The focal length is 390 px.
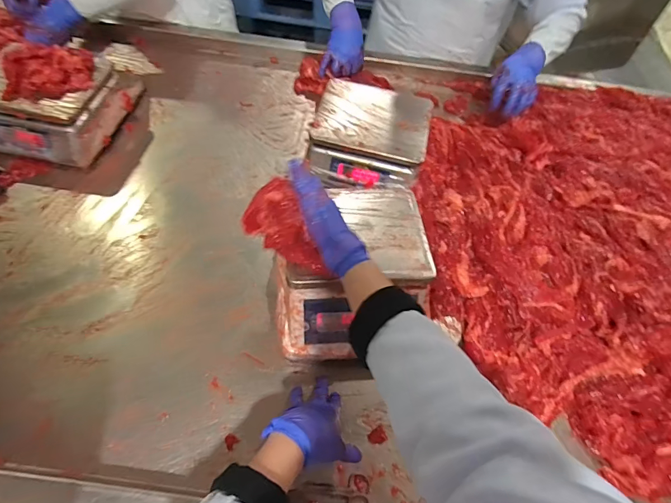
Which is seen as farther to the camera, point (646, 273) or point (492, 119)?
point (492, 119)

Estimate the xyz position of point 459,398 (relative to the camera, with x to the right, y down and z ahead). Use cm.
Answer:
(10.0, 11.8, 31.5)

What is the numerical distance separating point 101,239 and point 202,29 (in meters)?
0.65

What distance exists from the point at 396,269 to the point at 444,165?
37.0 cm

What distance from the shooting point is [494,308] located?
2.165 ft

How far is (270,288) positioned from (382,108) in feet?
1.41

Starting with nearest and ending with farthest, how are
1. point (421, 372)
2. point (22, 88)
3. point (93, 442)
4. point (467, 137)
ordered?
point (421, 372) → point (93, 442) → point (22, 88) → point (467, 137)

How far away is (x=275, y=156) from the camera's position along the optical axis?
0.84m

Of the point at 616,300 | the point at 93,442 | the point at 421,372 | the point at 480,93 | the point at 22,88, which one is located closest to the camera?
the point at 421,372

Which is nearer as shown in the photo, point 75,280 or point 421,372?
point 421,372

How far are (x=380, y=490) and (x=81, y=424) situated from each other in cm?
41.3

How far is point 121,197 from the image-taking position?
0.77 m

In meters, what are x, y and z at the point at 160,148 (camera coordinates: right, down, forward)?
(-0.372, -0.220, 0.841)

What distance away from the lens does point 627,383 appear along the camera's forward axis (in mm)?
594

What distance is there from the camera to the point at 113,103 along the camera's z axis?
81.8 cm

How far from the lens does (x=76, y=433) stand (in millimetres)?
527

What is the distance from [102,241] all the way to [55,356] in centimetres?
21.0

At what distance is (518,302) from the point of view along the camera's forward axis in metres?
0.66

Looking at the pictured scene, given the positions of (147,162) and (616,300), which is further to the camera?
(147,162)

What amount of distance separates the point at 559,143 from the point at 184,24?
0.95m

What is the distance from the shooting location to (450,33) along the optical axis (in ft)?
3.02

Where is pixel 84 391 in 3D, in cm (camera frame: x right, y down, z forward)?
(-35.9, 20.0, 56.3)

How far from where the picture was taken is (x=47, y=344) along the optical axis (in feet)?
1.96
